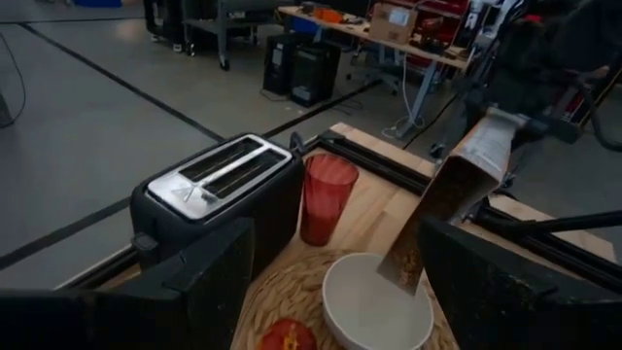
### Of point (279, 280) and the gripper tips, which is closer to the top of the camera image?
The gripper tips

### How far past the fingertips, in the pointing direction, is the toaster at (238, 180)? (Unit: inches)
11.7 in

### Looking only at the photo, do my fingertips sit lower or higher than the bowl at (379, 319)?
Higher

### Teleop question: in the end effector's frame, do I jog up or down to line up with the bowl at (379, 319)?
Down

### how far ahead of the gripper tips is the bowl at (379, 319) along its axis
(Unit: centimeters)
26.3 cm

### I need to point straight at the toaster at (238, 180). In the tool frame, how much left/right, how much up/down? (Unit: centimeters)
11.1 cm to the left, then 9.1 cm down

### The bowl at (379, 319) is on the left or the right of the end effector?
Right

